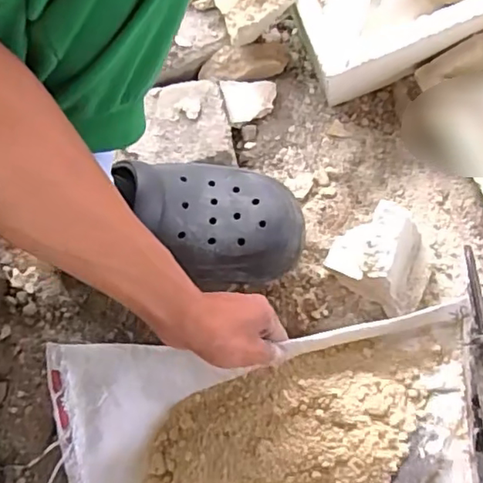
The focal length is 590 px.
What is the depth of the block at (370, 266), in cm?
57.3
